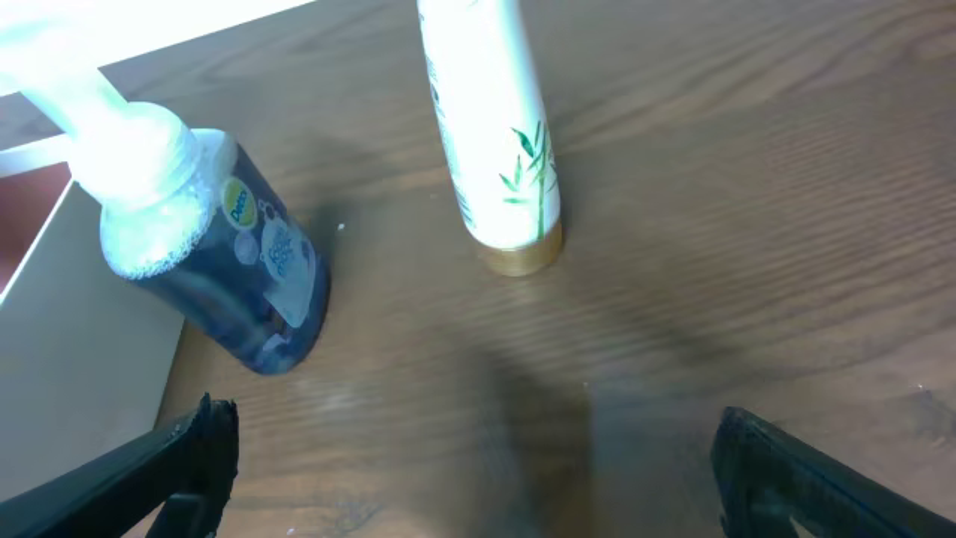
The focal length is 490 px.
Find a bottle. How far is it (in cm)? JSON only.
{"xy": [486, 96], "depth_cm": 17.2}
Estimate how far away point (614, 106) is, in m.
0.32
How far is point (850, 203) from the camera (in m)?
0.23
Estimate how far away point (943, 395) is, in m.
0.18
